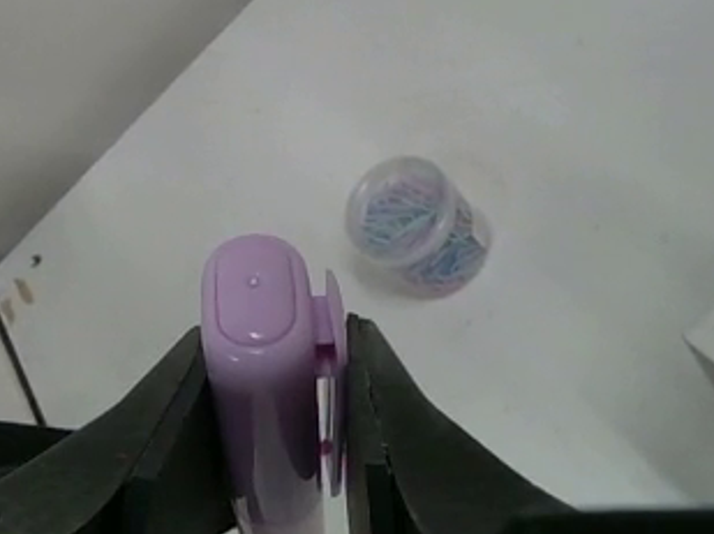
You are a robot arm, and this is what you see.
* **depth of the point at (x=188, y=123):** 0.645 meters.
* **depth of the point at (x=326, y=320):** 0.121 meters.
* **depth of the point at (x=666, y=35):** 0.481 meters.
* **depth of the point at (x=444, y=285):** 0.477 meters.
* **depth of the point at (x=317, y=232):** 0.545 meters.
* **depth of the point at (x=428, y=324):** 0.483 meters.
